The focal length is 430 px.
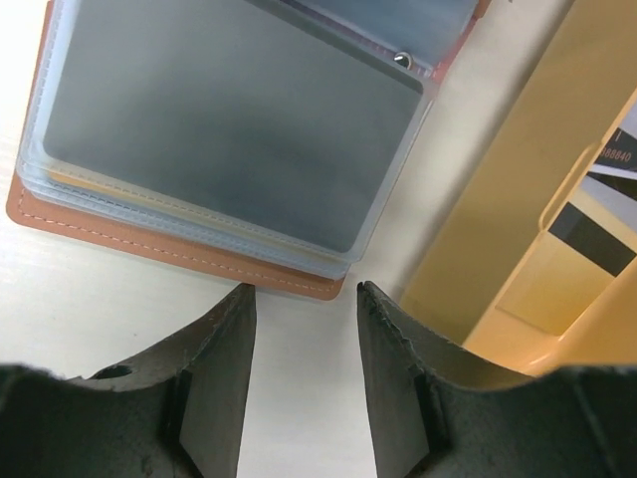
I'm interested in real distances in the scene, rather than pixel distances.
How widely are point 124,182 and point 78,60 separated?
0.097 feet

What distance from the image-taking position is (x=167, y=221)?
0.12 m

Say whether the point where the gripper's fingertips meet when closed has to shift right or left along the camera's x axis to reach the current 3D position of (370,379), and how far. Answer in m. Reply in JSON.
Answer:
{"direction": "right", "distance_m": 0.018}

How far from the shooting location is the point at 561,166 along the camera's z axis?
0.377 feet

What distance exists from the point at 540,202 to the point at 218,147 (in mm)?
87

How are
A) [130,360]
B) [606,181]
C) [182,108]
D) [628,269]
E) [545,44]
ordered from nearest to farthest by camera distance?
[130,360], [182,108], [545,44], [606,181], [628,269]

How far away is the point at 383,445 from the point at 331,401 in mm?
104

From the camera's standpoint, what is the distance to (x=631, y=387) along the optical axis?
3.3cm

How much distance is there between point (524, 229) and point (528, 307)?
0.08 metres

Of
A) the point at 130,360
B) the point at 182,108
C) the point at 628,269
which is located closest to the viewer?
the point at 130,360

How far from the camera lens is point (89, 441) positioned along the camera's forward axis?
1.67 inches

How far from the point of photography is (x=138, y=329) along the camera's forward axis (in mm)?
149

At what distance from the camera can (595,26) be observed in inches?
4.71

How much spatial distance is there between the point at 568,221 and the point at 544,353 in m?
0.07

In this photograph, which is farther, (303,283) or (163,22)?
(303,283)

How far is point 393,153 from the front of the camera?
125mm

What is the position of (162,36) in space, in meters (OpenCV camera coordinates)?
(-0.036, -0.047, 0.098)

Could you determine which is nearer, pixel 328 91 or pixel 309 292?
pixel 328 91

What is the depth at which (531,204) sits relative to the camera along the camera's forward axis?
0.12 m

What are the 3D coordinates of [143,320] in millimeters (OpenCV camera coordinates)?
(-61, 28, 148)

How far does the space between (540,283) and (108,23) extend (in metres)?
0.17

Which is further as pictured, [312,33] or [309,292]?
[309,292]

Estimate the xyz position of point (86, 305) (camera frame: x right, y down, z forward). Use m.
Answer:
(-0.077, 0.022, 0.140)

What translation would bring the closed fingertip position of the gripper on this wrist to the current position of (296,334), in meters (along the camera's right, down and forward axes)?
(-0.004, 0.020, 0.018)

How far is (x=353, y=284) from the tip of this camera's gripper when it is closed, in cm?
2.3

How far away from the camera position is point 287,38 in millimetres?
105

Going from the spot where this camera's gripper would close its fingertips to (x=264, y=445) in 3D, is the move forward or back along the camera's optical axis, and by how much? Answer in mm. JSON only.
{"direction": "forward", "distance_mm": 43}
